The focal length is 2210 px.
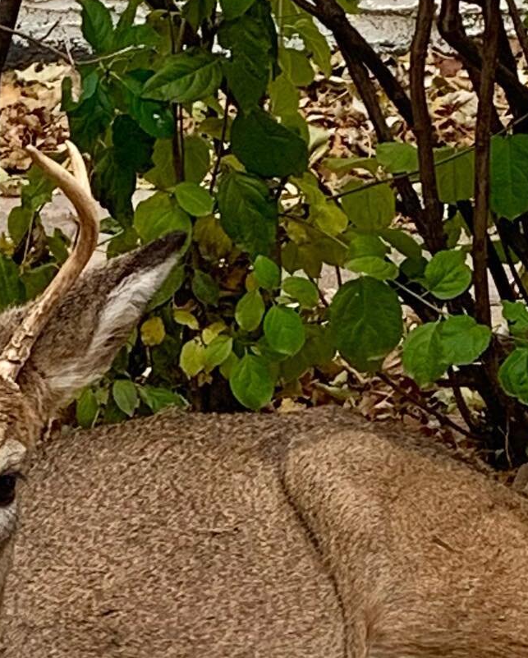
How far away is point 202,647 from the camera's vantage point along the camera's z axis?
5262mm

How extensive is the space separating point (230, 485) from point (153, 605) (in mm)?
462

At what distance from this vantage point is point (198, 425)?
580 cm

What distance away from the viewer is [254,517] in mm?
5558

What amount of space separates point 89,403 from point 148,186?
1.60 meters

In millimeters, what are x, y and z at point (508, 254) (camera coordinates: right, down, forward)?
(690, -210, 6276)

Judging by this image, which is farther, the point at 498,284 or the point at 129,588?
the point at 498,284

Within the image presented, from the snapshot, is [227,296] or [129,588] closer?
[129,588]

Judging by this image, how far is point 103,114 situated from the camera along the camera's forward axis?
18.3 feet

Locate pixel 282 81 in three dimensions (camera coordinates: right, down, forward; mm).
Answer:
(50, -650, 5903)

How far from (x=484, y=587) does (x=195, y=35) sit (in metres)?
1.61

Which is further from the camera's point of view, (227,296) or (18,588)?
(227,296)

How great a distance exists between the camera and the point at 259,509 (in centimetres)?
558

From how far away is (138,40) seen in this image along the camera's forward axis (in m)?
5.66

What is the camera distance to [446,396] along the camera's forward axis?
23.4ft

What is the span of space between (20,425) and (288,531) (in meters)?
1.40

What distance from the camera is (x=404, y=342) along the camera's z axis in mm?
5915

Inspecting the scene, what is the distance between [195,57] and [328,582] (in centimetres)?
134

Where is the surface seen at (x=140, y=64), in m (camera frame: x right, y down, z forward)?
(-0.31, -0.67, 5.68)

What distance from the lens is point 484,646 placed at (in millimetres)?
5544

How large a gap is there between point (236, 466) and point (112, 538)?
0.45 meters
